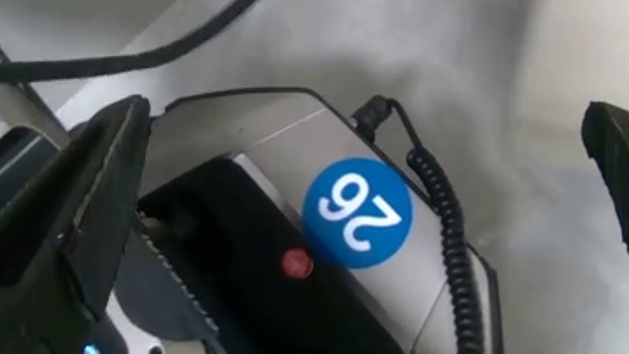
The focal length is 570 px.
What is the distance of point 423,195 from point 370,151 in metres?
0.066

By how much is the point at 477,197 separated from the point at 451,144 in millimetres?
78

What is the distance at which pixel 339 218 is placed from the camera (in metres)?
0.550

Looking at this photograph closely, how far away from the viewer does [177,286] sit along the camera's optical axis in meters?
0.376

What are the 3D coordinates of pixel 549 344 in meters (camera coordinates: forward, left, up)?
(0.705, -0.286, -0.202)

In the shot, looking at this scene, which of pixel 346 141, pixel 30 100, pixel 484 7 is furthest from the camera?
pixel 484 7

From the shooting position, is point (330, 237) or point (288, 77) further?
point (288, 77)

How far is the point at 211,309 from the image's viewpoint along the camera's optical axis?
1.293ft

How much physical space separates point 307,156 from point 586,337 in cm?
41.9

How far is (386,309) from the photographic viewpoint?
53.5cm

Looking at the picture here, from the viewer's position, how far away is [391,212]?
542 millimetres

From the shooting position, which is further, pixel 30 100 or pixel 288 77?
pixel 288 77

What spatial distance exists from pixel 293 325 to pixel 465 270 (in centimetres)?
16.9

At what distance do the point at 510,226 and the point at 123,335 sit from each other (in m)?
0.525

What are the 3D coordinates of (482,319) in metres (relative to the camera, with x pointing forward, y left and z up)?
(0.519, -0.151, -0.127)

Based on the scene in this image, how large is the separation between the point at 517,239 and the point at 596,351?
157 millimetres

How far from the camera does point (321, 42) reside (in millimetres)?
842

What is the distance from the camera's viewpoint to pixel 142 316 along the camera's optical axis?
36.2 centimetres

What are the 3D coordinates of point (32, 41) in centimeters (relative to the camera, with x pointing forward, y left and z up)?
(78.4, 38.9, 18.9)

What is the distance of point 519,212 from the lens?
73.1 centimetres

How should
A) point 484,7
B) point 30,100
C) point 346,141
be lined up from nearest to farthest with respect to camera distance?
point 30,100, point 346,141, point 484,7

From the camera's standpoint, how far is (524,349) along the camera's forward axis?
71.0cm
